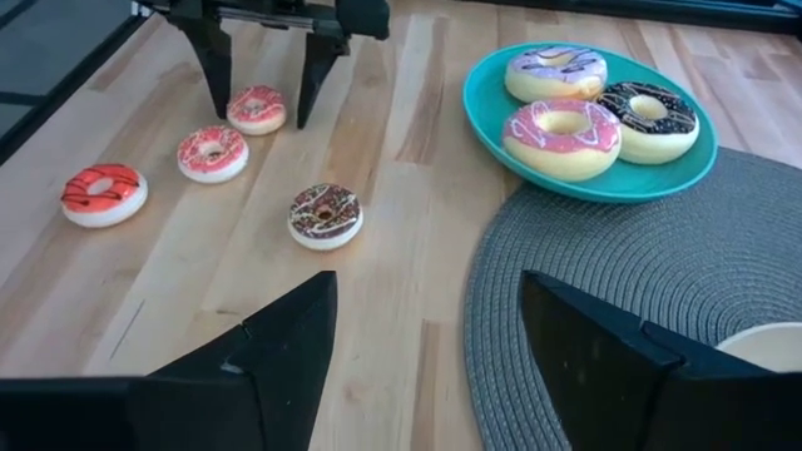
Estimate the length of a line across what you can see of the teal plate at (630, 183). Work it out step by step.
Actual span ≈ 19.5 cm
Opposite edges: (465, 82), (712, 165)
Span in the image = √((712 - 465)² + (165 - 82)²) = 261 px
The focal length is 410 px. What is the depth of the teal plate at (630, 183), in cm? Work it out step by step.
Distance = focal length · actual span / span in the image = 410 · 19.5 / 261 = 30.6 cm
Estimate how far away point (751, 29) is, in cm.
47.5
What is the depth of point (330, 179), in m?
0.306
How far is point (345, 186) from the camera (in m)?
0.303
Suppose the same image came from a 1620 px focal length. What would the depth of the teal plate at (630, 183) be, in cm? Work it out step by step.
Distance = focal length · actual span / span in the image = 1620 · 19.5 / 261 = 121.0 cm
